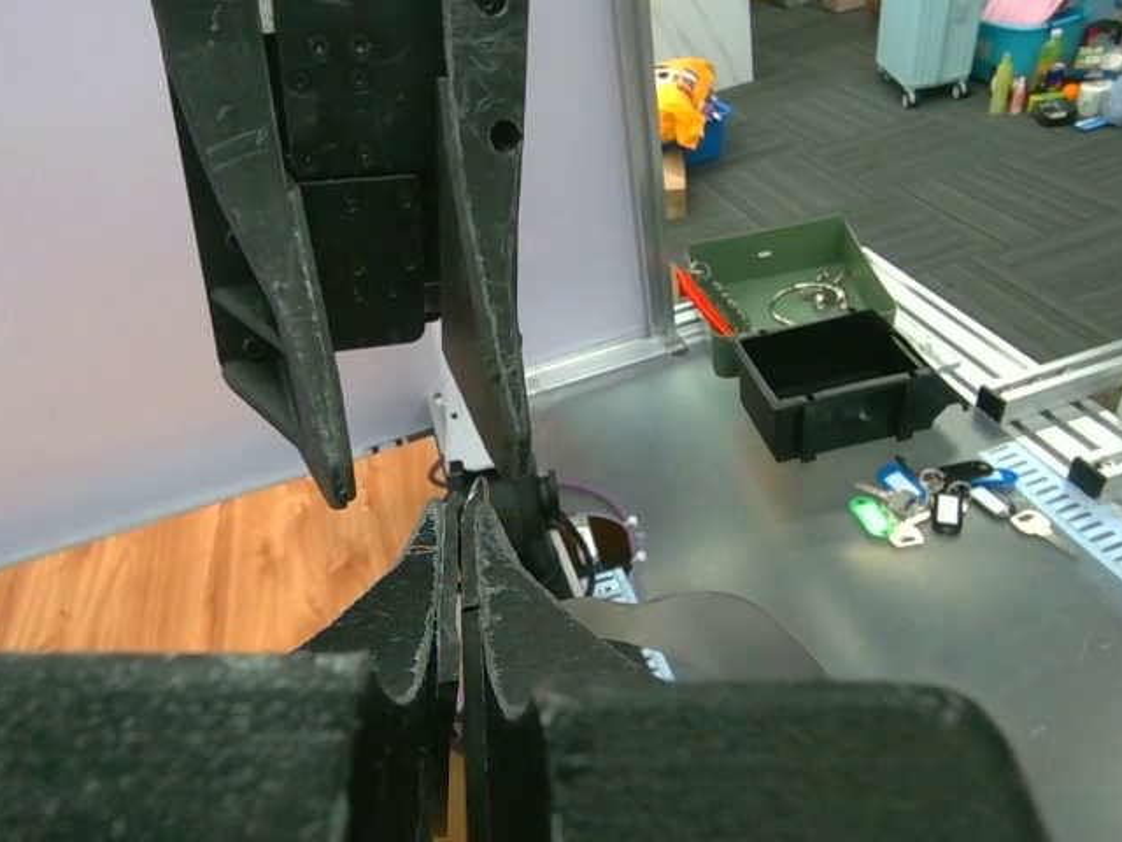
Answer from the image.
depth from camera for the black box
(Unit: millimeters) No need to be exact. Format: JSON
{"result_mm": 678}

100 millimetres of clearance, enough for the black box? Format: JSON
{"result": false}

